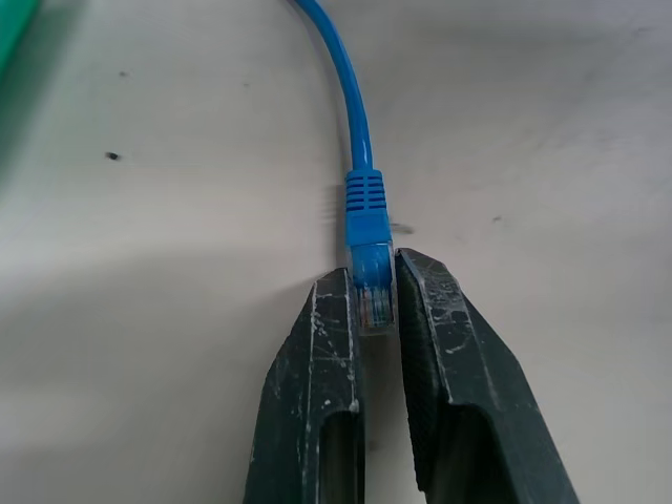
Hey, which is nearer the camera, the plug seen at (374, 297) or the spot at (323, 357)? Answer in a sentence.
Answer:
Comparing the plug seen at (374, 297) with the spot at (323, 357), the nearer to the camera is the spot at (323, 357).
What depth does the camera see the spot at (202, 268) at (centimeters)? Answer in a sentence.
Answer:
The spot at (202, 268) has a depth from the camera of 10.5 cm.
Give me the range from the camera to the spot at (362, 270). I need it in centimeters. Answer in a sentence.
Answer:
The spot at (362, 270) sits 9.4 cm from the camera.
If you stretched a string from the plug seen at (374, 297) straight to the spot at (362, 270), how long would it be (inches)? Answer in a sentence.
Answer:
The distance of the plug seen at (374, 297) from the spot at (362, 270) is about 0.3 in.
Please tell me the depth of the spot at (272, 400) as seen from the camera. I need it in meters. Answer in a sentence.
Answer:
The spot at (272, 400) has a depth from the camera of 0.062 m.
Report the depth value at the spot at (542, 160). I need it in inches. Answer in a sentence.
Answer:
The distance between the lens and the spot at (542, 160) is 4.7 in.
